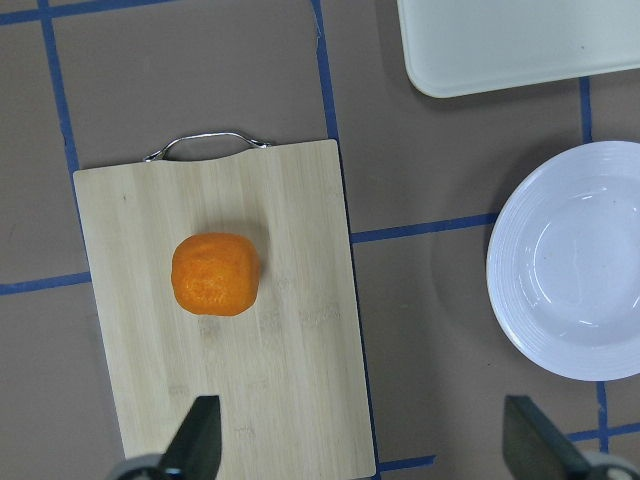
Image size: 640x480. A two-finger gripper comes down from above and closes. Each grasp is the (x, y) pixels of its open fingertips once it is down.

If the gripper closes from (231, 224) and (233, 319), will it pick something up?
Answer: Yes

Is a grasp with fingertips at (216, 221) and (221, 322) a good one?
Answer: Yes

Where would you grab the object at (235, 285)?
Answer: [[164, 271], [270, 273]]

